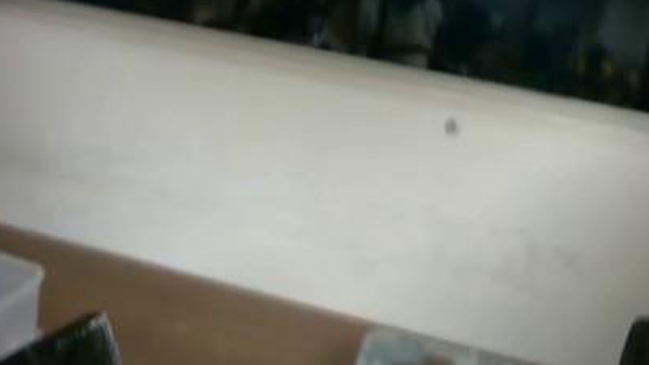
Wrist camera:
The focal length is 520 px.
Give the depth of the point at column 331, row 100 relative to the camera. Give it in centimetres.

72.7 centimetres

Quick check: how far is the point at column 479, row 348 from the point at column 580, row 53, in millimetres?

451 millimetres

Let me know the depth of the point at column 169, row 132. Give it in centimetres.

80.6 centimetres

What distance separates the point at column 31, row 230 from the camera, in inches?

36.6 inches

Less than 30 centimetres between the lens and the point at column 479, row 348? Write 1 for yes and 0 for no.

0

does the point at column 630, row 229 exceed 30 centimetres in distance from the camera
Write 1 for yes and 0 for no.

1

